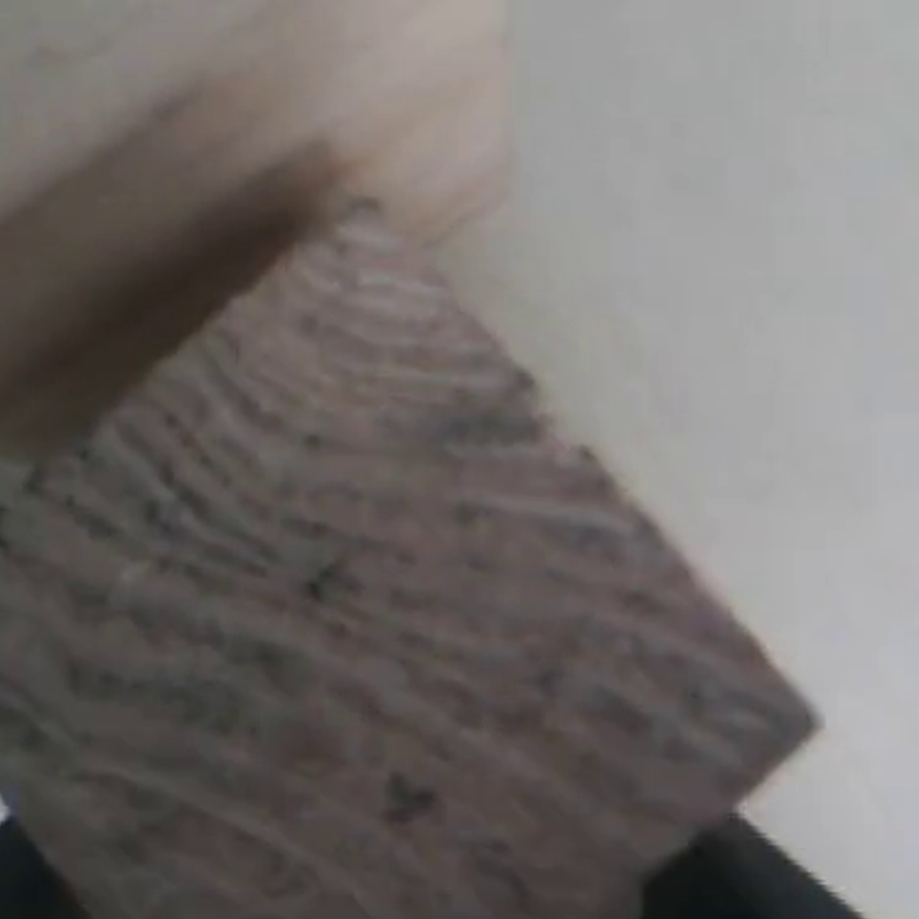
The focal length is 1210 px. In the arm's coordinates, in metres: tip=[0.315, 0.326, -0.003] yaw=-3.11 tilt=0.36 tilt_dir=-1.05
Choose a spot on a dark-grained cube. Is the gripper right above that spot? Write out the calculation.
Dark-grained cube: pixel (352, 713)
Spot straight below the gripper: (364, 865)
Offset right in the image ≈ 0.005 m
Offset up in the image ≈ 0.022 m
Image right, in the arm's axes = (cos(yaw), sin(yaw)) = (cos(-3.11), sin(-3.11)) = (-1.000, -0.032)
Image up, in the arm's axes = (-sin(yaw), cos(yaw)) = (0.032, -1.000)
Move = offset right × image right + offset up × image up = 0.005 × (-1.000, -0.032) + 0.022 × (0.032, -1.000) = (-0.004, -0.022) m
New position = tip + move = (0.315, 0.326) + (-0.004, -0.022) = (0.311, 0.304) m
Distance to move = √((-0.004)² + (-0.022)²) = 0.022 m
Lined up (within 0.02 m)? 0.022 ≥ 0.02, so no
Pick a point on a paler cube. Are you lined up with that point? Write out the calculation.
Paler cube: pixel (8, 173)
Spot straight below the gripper: (364, 865)
Offset right in the image ≈ -0.017 m
Offset up in the image ≈ 0.057 m
Image right, in the arm's axes = (cos(yaw), sin(yaw)) = (cos(-3.11), sin(-3.11)) = (-1.000, -0.032)
Image up, in the arm's axes = (-sin(yaw), cos(yaw)) = (0.032, -1.000)
Move = offset right × image right + offset up × image up = -0.017 × (-1.000, -0.032) + 0.057 × (0.032, -1.000) = (0.019, -0.056) m
New position = tip + move = (0.315, 0.326) + (0.019, -0.056) = (0.334, 0.270) m
Distance to move = √(0.019² + (-0.056)²) = 0.059 m
Lined up (within 0.02 m)? 0.059 ≥ 0.02, so no
